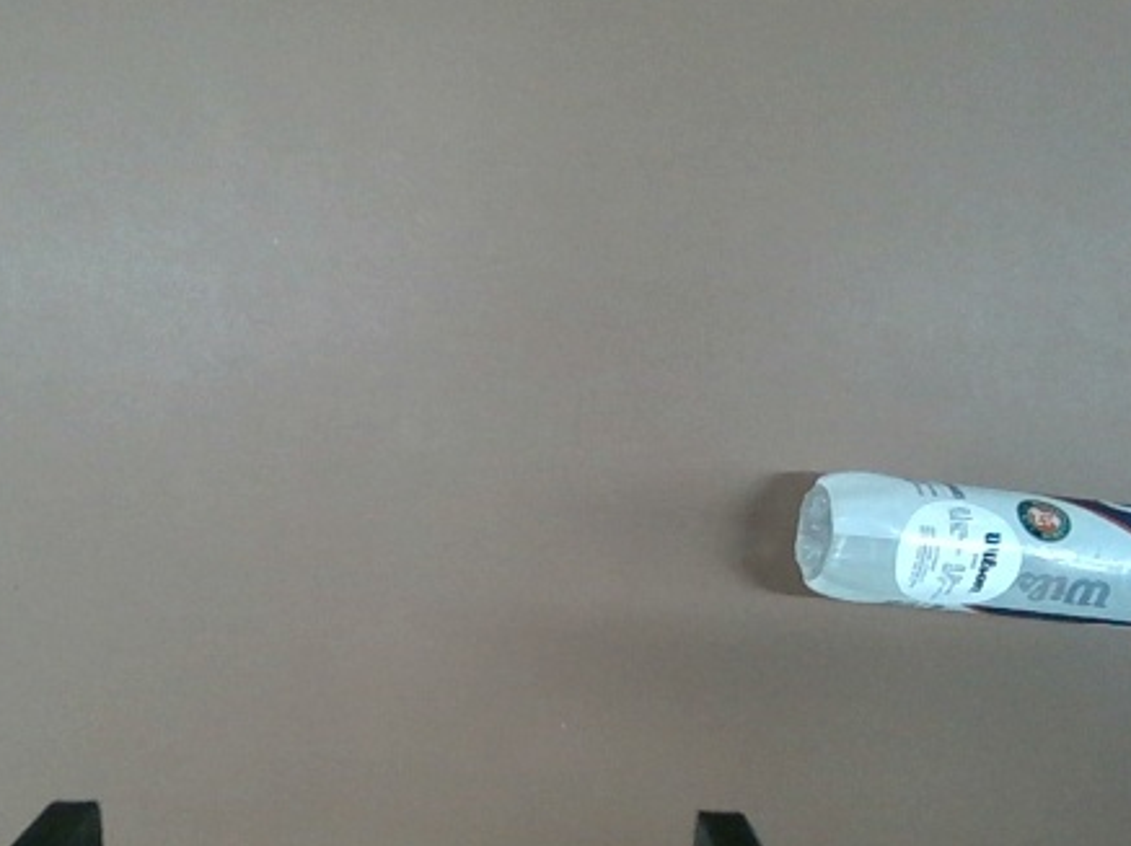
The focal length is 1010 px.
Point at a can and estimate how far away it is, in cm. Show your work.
Location: (878, 536)
Opposite edges: (1002, 613), (1013, 492)
Apparent size = √((1013 - 1002)² + (613 - 492)²) = 121 px
Physical size ≈ 6.9 cm
Distance = focal length × physical size / apparent size = 1010 × 6.9 / 121 = 57.6 cm
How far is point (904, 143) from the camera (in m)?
0.60
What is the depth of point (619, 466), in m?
0.62
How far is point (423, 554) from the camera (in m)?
0.63
